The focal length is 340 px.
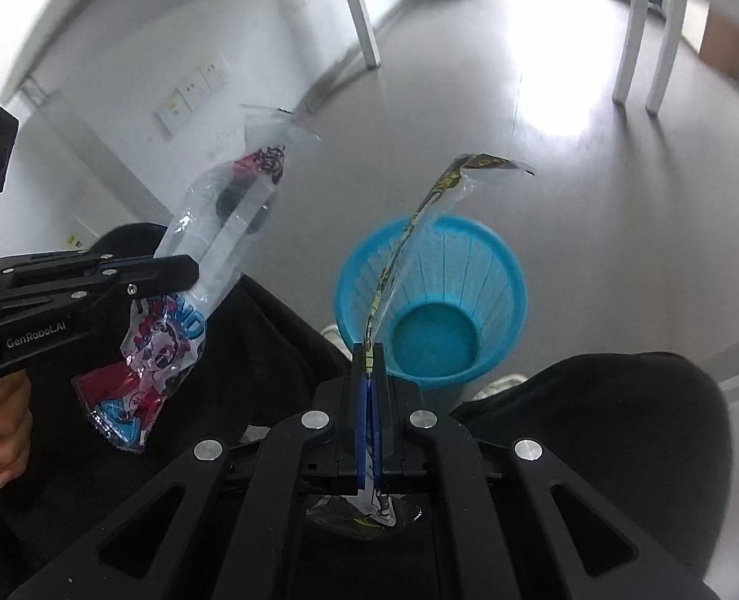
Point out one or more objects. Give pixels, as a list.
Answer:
- white shoe (500, 383)

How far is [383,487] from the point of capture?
0.237ft

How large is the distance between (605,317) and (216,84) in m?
1.119

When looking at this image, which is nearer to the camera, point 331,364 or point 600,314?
point 331,364

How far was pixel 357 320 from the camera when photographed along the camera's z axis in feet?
1.727

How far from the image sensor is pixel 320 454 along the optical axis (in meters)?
0.075

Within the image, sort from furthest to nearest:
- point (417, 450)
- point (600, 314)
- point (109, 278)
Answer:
point (600, 314) → point (109, 278) → point (417, 450)

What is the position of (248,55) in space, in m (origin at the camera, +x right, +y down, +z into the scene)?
(-0.354, -0.703, 0.749)

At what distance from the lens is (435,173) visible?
0.872 metres

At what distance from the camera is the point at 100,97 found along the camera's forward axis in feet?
1.421

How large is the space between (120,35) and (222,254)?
28.45 inches

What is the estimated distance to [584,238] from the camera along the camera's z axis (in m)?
0.700

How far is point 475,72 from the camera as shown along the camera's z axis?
1050 millimetres

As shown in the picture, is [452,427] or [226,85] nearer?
[452,427]

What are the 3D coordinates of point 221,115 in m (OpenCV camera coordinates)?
(-0.410, -0.502, 0.767)

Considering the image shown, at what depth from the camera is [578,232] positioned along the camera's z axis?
0.711 meters

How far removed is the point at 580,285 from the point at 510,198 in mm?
289

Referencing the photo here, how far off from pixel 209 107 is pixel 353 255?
625 mm
